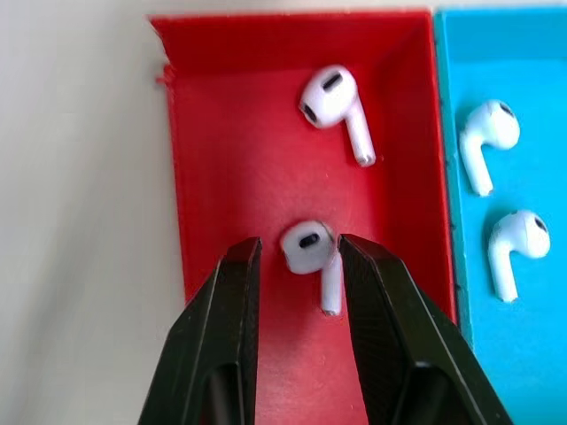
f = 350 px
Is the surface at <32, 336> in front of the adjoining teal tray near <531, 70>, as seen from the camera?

Yes.

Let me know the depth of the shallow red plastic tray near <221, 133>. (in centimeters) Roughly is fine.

Roughly 12 centimeters.

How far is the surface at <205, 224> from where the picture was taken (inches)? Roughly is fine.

5 inches, roughly.

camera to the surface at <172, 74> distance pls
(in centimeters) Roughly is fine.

12 centimeters from the camera.

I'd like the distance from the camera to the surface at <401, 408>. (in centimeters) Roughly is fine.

It's about 6 centimeters away.

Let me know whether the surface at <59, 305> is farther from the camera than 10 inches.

No.

